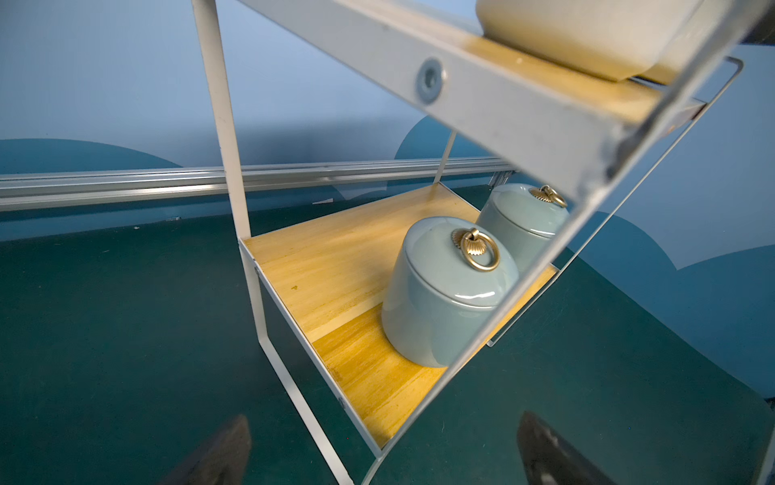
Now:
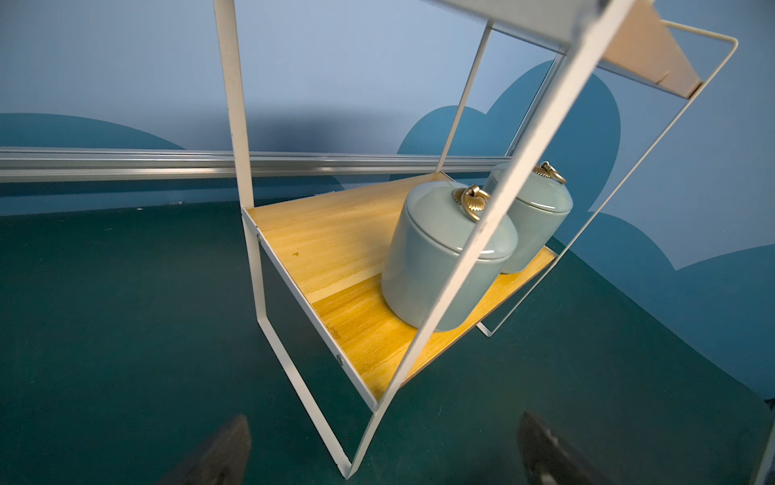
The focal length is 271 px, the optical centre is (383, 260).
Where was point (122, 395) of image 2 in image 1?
[126, 426]
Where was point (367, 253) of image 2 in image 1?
[366, 281]
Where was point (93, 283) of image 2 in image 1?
[93, 309]
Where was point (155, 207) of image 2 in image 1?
[152, 226]
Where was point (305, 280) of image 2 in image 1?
[305, 317]
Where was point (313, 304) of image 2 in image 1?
[313, 344]
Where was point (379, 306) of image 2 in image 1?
[379, 341]
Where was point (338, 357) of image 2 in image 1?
[340, 400]
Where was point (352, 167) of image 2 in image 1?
[350, 176]
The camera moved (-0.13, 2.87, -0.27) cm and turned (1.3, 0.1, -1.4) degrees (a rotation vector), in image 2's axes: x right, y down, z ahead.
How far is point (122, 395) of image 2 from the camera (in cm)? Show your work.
Match in image 1: (126, 426)
Lens distortion: small, but non-square pixels can throw off triangulation
Estimated depth ≈ 25.9 cm
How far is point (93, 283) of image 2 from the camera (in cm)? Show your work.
Match in image 1: (93, 309)
Lens distortion: small
With the camera's turn undone = (93, 309) rotated by (-1.3, -0.1, 1.4) degrees = (90, 308)
Parallax in y = 308 - 283 = 25 px
Pixels from centre = 308 - 260 = 48 px
Depth = (focal length × move down - pixels from centre × move ahead) / parallax = (271 × 2.87 - 48 × (-0.27)) / 25 = (777.77 - (-12.96)) / 25 = 790.73 / 25 = 31.6 cm
